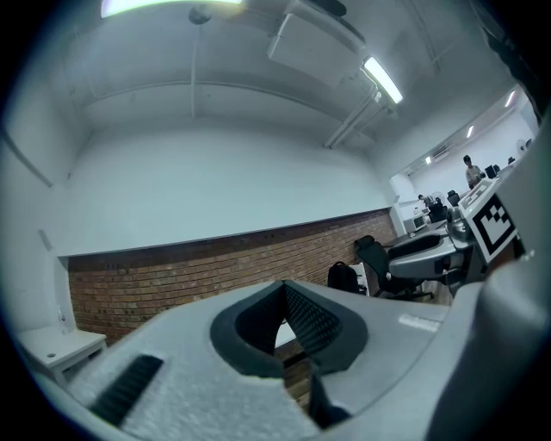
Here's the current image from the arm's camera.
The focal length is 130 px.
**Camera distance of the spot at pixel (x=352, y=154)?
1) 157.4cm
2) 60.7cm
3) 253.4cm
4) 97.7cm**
3

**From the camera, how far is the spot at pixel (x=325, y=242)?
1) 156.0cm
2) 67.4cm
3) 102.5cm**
1

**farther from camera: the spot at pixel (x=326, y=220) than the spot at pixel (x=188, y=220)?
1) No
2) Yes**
2

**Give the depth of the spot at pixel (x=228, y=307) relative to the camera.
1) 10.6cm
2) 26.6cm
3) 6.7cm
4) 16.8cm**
3

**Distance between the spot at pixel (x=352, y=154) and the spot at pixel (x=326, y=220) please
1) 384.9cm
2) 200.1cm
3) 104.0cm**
2

